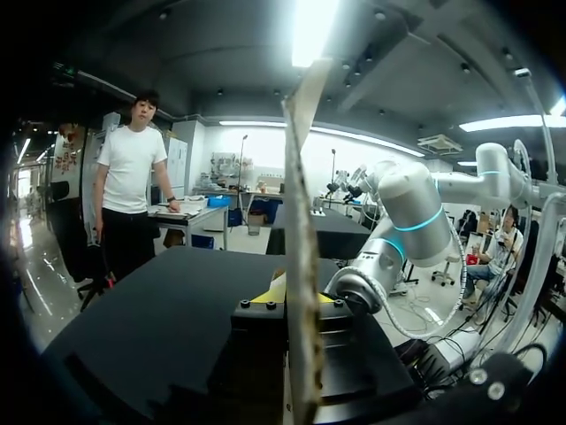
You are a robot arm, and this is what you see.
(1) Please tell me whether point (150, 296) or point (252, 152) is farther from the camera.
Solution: point (252, 152)
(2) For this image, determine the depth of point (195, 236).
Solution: 206cm
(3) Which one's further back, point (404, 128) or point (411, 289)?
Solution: point (404, 128)
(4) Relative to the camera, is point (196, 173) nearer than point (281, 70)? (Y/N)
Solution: N
